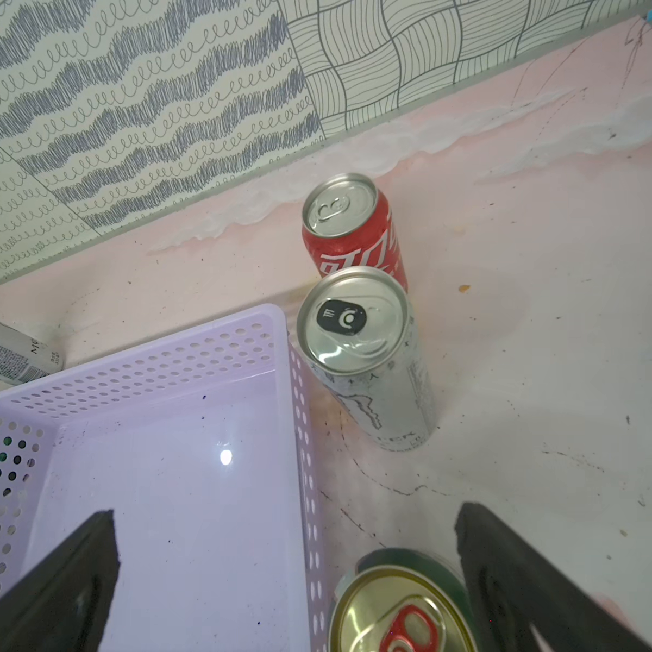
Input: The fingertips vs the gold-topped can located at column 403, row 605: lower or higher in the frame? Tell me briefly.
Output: The fingertips are higher in the frame.
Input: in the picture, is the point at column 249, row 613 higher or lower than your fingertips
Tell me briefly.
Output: In the picture, the point at column 249, row 613 appears lower than the fingertips.
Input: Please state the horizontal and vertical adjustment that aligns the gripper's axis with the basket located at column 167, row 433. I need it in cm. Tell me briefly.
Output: Go 11.8cm left and 16.9cm down.
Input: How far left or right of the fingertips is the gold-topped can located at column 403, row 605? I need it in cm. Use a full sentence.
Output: The side offset from the fingertips to the gold-topped can located at column 403, row 605 works out to 4.5cm right.
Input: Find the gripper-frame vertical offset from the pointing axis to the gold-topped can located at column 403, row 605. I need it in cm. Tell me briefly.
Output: Move 6.8cm down.
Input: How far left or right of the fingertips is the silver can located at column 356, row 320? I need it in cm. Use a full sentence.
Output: The side offset from the fingertips to the silver can located at column 356, row 320 works out to 3.2cm right.
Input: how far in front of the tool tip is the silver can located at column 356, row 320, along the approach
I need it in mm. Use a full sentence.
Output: To be level with the silver can located at column 356, row 320, the gripper must still advance 91mm.
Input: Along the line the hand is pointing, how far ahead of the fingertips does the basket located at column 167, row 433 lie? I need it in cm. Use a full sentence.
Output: To be level with the basket located at column 167, row 433, the gripper must still advance 21.4cm.
